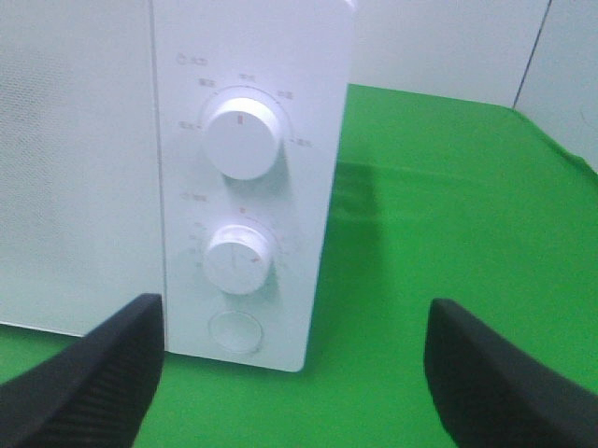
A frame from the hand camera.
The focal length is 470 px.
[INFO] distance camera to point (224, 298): 297 mm.
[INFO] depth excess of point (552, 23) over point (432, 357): 846 mm.
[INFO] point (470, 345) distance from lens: 97 mm.
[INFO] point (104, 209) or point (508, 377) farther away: Point (104, 209).
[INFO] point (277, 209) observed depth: 262 mm.
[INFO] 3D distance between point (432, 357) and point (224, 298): 198 mm.
